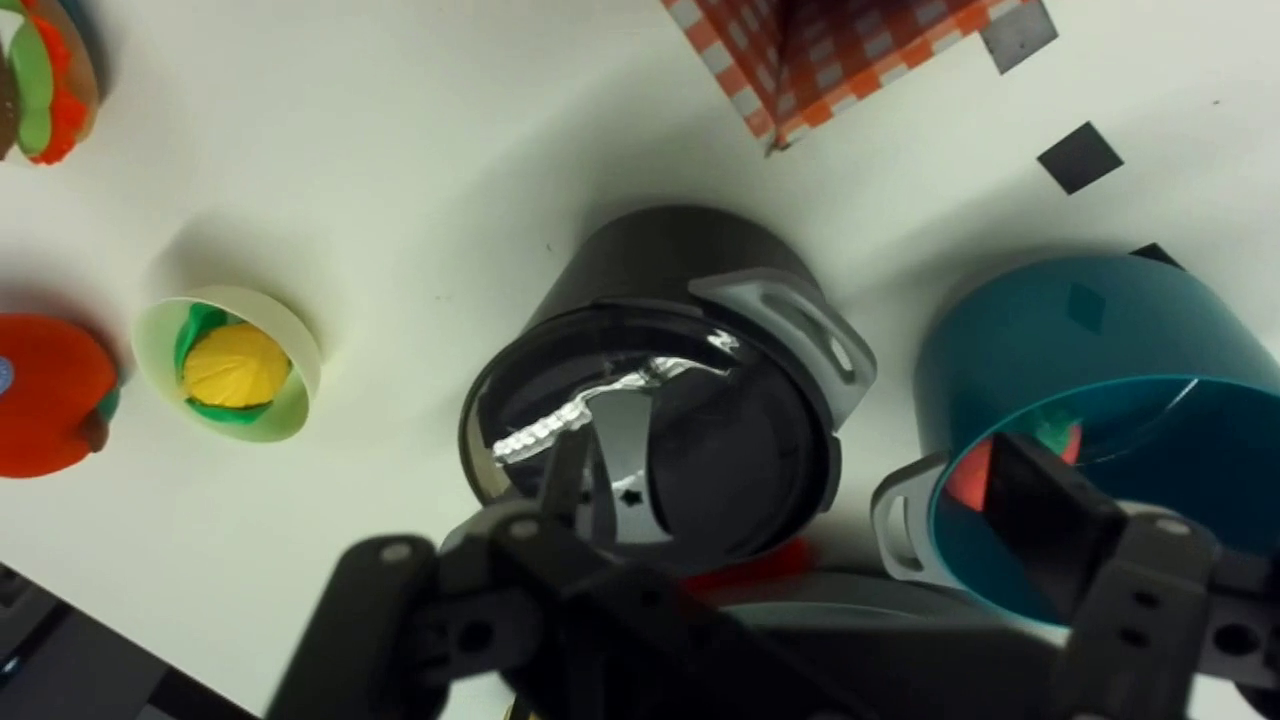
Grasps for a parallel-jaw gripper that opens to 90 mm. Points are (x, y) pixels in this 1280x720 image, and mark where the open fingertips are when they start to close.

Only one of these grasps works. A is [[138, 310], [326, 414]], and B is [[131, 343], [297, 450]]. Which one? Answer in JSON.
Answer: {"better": "A", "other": "slips"}

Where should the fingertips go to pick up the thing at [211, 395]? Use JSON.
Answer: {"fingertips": [[148, 291], [319, 424]]}

